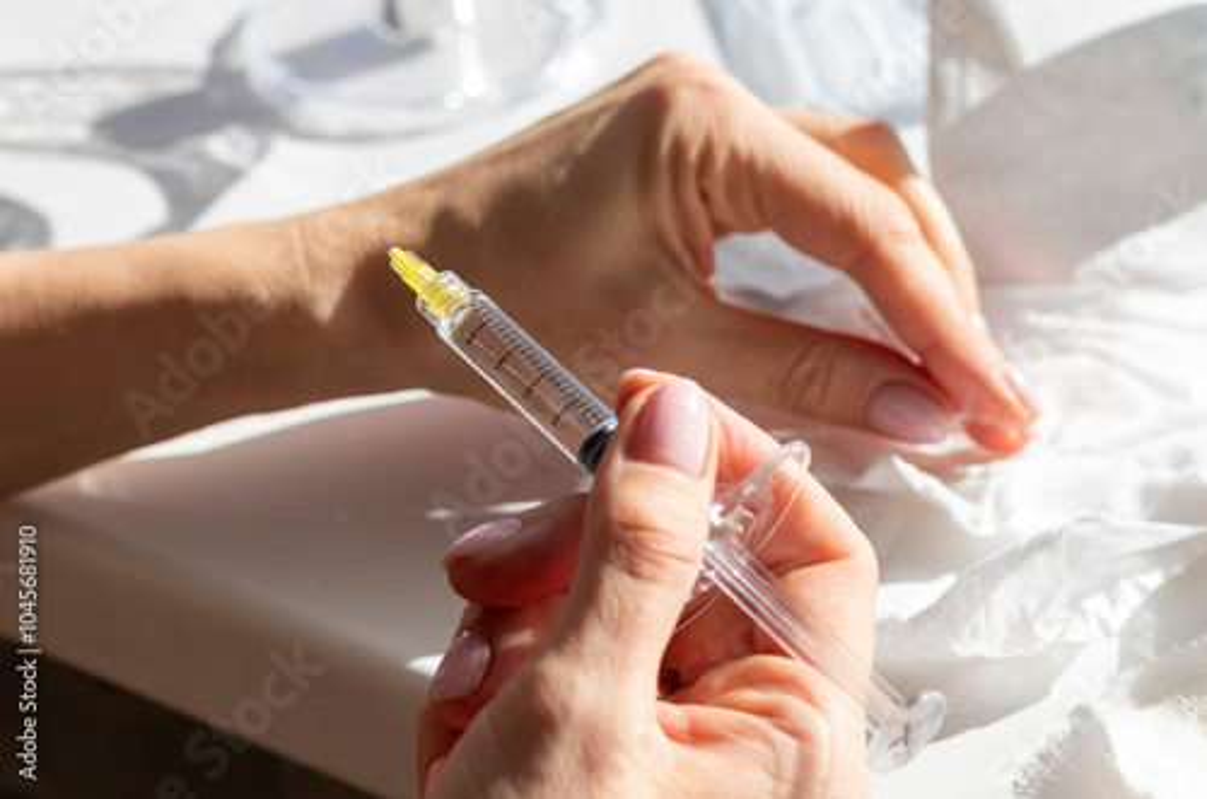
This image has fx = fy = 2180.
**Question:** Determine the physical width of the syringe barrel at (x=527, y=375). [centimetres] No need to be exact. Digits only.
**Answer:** 1

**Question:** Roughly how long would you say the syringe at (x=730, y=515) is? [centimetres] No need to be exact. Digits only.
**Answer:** 13

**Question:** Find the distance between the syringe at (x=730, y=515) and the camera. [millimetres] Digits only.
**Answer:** 389

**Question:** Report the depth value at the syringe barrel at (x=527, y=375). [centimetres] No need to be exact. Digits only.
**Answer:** 41

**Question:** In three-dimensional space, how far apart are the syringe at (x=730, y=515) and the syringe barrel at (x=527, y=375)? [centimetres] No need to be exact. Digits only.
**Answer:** 5

